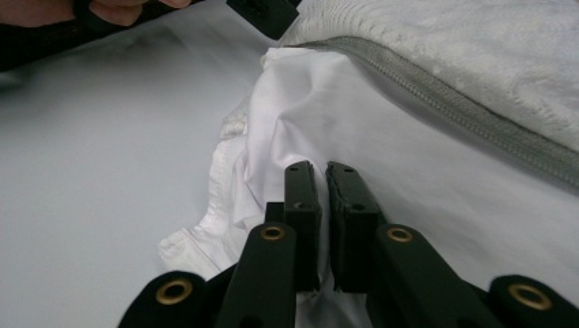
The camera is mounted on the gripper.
Tell me if the thin white fabric at column 301, row 137 is nearer to the camera than 30 cm.
yes
Distance from camera: which is greater, the spot at pixel column 344, row 230 or the spot at pixel column 139, row 66? Tell me briefly.
The spot at pixel column 139, row 66 is further away.
does the spot at pixel column 221, row 77 sit closer to the lens than the spot at pixel column 44, row 248 does
no
I need to know which is nearer the camera, the spot at pixel column 346, row 193 or the spot at pixel column 30, row 192. Tell me briefly.
Closer: the spot at pixel column 346, row 193
Camera-to-spot at pixel column 60, row 137 range? Tell me briefly.
Around 19.9 cm.
